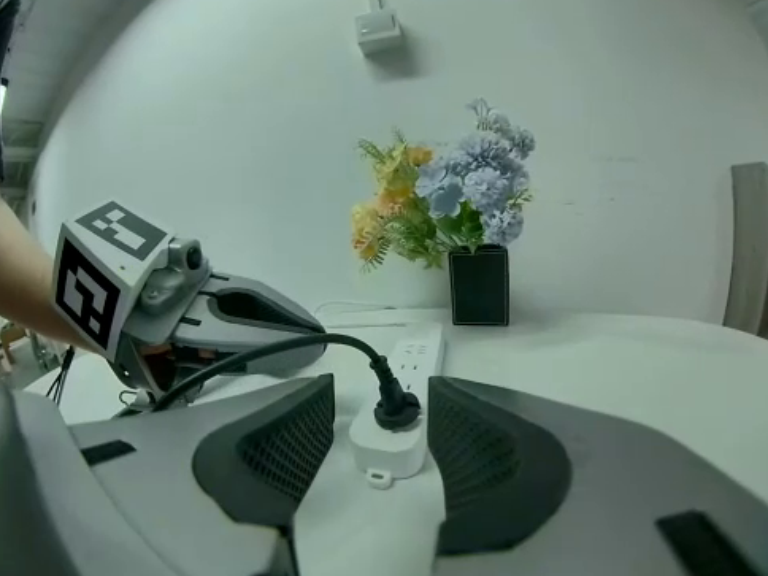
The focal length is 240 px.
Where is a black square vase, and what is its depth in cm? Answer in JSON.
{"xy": [478, 276], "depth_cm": 34.8}
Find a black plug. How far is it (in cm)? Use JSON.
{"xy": [397, 408], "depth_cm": 15.5}
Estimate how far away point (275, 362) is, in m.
0.15
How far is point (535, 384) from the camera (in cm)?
20.7
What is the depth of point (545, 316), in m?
0.35
